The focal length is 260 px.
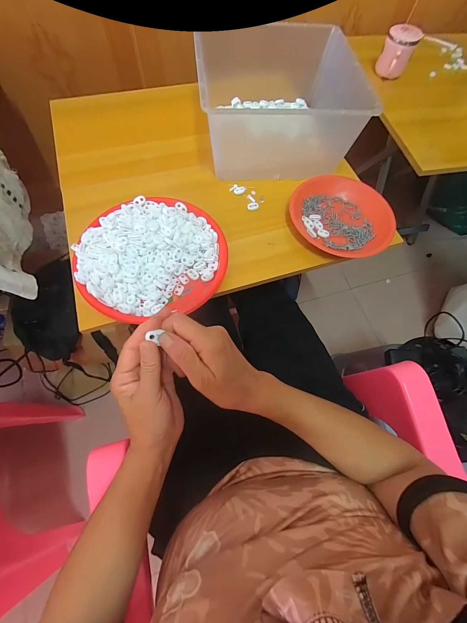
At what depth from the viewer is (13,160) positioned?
0.798m

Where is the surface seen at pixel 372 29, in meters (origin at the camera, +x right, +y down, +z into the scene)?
(0.415, -0.842, 0.777)

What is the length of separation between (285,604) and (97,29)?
41.86 inches

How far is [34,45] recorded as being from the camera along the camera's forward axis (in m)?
0.621

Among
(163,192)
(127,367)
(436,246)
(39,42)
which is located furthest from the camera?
(436,246)

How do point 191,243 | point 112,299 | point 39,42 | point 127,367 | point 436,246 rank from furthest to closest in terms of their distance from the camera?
point 436,246
point 39,42
point 191,243
point 112,299
point 127,367

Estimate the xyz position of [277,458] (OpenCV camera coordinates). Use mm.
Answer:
(54, 180, 319)

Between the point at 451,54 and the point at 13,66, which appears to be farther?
the point at 451,54

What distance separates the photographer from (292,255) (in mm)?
475

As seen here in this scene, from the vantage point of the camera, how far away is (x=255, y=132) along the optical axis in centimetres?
56.5

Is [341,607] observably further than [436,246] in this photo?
No

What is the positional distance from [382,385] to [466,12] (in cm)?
120.5

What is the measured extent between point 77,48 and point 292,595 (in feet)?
3.476

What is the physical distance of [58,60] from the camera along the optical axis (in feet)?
2.155

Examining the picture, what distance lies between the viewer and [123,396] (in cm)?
26.0

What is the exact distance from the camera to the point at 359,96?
1.545ft

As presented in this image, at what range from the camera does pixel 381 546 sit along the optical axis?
21.8 cm

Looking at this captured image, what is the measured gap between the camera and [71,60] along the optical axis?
662 mm

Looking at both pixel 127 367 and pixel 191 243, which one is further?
pixel 191 243

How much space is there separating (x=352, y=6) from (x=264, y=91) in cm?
33.5

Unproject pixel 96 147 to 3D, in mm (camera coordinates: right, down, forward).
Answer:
(-294, -351, 557)

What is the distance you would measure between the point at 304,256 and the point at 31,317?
2.128 ft

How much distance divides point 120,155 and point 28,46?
1.266 ft
